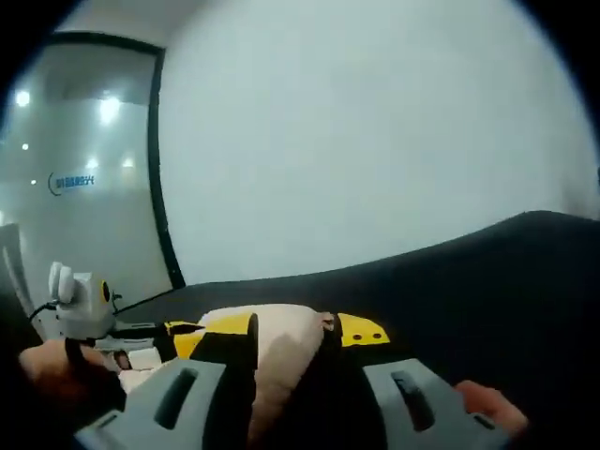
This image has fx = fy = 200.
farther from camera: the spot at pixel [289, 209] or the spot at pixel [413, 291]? The spot at pixel [289, 209]
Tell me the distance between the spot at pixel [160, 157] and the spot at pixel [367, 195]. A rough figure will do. Approx. 878 mm
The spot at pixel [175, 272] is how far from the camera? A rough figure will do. Approx. 728 mm
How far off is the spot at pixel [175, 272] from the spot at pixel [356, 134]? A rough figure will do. Approx. 848 mm
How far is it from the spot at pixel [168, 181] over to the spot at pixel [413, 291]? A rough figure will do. Approx. 890 mm
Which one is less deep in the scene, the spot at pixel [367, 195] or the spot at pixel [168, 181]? The spot at pixel [367, 195]
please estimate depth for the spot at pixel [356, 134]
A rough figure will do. Approx. 373 mm
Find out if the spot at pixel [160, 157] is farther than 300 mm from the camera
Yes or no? Yes
